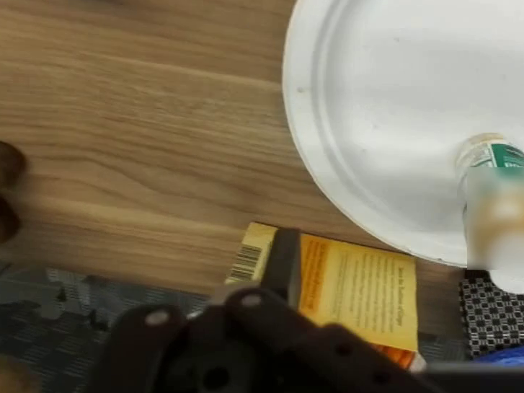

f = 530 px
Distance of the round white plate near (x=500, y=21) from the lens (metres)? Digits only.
0.247
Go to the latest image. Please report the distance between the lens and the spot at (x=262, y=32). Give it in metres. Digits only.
0.283
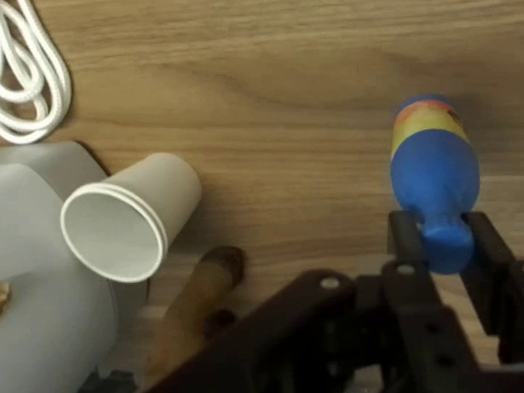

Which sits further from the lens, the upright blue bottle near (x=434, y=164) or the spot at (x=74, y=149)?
spot at (x=74, y=149)
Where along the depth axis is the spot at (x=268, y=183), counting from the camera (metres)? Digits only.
0.334
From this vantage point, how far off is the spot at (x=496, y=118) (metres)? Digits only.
0.262
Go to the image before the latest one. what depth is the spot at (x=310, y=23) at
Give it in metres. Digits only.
0.252
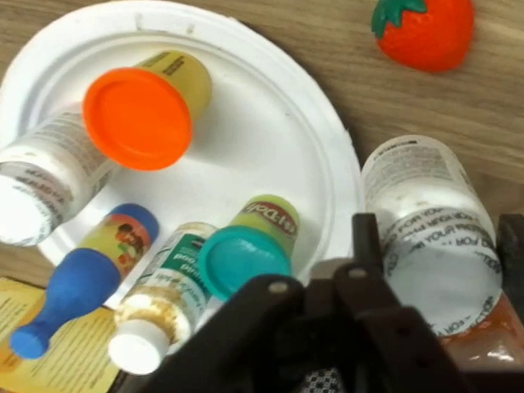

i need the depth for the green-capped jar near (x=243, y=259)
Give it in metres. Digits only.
0.286
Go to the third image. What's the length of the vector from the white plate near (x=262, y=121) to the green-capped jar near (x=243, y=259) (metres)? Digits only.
0.078
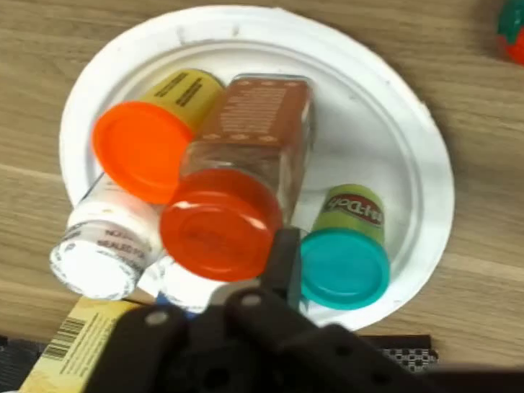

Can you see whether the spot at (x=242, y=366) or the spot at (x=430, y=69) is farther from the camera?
spot at (x=430, y=69)
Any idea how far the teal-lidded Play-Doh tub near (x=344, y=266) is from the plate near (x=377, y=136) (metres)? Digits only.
0.070
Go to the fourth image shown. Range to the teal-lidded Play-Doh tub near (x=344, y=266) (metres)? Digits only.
0.262
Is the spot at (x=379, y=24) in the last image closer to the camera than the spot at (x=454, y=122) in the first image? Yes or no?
yes
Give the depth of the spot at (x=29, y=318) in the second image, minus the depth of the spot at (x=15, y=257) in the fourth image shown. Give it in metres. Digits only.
-0.098
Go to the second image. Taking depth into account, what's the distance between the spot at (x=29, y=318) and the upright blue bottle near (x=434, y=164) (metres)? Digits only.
0.229
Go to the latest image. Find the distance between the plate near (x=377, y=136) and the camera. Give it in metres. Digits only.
0.274
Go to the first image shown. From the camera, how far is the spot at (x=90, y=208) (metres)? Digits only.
0.378
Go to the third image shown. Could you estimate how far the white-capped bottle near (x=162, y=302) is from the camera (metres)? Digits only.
0.286
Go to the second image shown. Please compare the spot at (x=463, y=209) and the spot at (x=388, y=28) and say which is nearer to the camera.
spot at (x=463, y=209)
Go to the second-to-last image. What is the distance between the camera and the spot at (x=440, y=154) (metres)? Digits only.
0.203
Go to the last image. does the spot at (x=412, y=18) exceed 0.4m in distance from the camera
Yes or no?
no
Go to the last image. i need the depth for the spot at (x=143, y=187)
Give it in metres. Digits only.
0.244
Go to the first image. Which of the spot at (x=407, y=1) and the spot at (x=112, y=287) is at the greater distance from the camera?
spot at (x=112, y=287)
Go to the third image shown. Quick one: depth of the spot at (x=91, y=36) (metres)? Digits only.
0.281
